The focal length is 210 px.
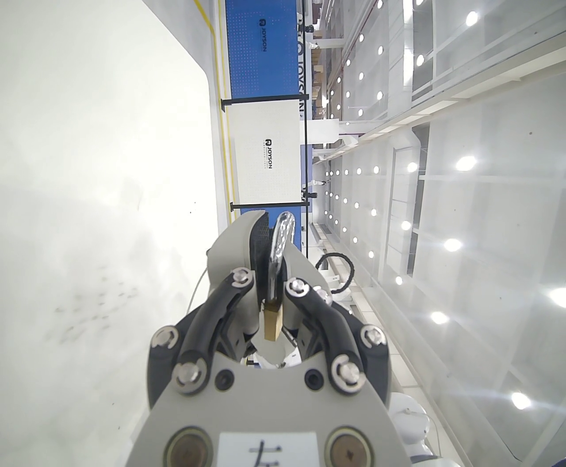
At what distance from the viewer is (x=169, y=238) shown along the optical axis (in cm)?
37.3

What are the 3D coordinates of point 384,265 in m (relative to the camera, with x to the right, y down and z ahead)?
(4.133, 1.214, 7.991)

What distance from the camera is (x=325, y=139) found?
8032 millimetres

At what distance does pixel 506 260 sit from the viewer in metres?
4.590

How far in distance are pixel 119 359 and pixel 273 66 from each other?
118.41 inches

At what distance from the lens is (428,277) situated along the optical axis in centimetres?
659.1

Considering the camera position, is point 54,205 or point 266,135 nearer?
point 54,205

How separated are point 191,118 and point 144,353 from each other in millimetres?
447

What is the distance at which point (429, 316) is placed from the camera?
20.822ft

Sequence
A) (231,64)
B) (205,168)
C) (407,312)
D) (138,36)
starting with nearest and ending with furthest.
(138,36)
(205,168)
(231,64)
(407,312)

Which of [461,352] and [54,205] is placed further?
[461,352]

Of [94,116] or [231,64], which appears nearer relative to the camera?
[94,116]

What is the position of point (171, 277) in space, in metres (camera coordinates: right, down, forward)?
(-0.192, 0.080, 0.385)

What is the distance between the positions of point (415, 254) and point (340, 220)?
314.5cm

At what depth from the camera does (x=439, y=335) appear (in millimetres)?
6003

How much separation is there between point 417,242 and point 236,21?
7596 millimetres

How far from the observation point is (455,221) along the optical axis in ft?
19.273

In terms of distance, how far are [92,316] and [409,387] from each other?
8505 mm

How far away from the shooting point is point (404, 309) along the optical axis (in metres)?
7.197

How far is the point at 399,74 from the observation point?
645.8 cm

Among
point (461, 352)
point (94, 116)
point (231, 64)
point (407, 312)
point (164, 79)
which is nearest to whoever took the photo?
point (94, 116)

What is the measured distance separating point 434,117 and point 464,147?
138.3cm

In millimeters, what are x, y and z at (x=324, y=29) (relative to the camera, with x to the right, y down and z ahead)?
(1855, -7796, 7635)
